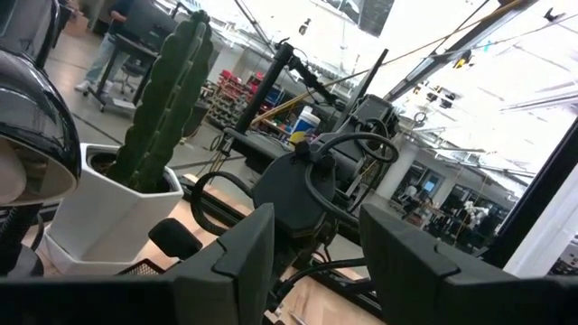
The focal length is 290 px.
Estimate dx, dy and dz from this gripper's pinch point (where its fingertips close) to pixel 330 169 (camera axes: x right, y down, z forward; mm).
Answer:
(25, -16, 148)

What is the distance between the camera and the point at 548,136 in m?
3.892

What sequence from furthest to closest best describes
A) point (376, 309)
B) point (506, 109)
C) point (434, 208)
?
point (434, 208), point (506, 109), point (376, 309)

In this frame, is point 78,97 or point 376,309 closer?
point 376,309

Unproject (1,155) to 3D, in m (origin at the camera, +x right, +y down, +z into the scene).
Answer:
(-0.181, -0.006, 0.181)

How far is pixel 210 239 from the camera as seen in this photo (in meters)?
0.615

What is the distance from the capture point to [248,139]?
1129 millimetres

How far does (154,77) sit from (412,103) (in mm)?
4752

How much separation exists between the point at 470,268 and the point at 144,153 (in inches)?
15.42

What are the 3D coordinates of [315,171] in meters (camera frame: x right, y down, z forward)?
(0.021, 0.005, 0.253)

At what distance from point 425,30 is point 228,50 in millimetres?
2931

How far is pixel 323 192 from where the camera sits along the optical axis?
9.71 inches

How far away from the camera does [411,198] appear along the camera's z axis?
462.7 centimetres

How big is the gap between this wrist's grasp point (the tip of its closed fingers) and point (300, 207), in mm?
127

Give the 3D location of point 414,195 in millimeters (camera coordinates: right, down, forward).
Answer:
(1958, 474, 4625)

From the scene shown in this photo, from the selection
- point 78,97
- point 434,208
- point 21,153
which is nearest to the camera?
point 21,153

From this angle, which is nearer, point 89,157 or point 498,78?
point 89,157

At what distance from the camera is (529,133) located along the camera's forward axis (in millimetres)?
4044

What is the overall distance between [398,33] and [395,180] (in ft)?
7.105

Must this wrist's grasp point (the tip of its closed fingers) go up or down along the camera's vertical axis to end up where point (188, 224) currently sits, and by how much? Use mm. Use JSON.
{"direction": "down", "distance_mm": 107}

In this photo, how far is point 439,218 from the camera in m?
4.527

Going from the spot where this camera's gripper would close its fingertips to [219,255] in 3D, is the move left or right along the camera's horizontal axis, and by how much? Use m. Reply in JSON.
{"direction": "left", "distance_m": 0.026}

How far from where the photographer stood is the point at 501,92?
13.029ft

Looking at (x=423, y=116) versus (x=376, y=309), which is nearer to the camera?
(x=376, y=309)

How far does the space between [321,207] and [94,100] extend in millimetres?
4345

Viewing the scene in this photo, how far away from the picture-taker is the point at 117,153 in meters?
0.378

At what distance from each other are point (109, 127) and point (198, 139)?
1264mm
